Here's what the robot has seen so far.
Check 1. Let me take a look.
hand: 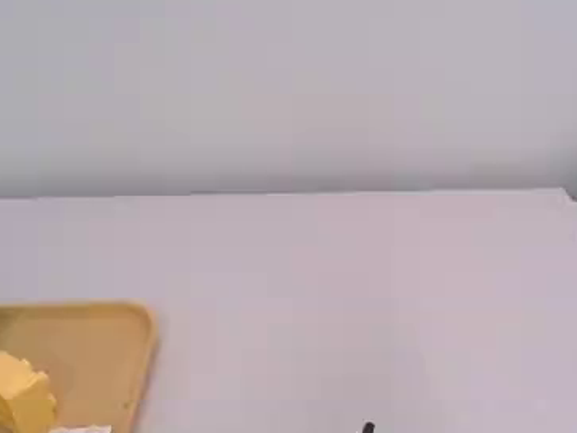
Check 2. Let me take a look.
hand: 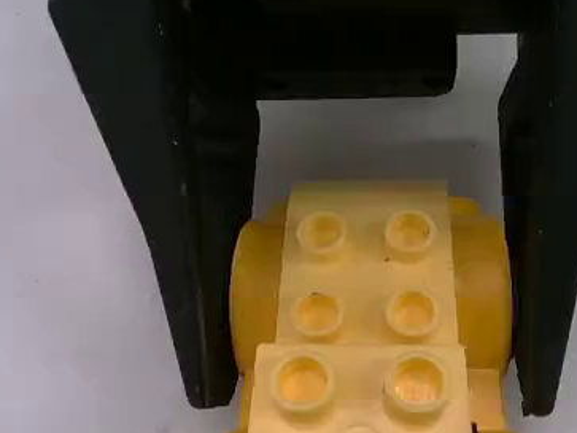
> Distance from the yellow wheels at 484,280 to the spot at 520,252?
about 14 millimetres
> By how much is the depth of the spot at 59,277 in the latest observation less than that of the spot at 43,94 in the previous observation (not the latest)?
401 millimetres
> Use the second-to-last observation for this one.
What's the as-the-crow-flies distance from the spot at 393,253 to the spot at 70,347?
about 235 millimetres
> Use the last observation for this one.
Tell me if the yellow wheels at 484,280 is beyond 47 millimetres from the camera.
yes
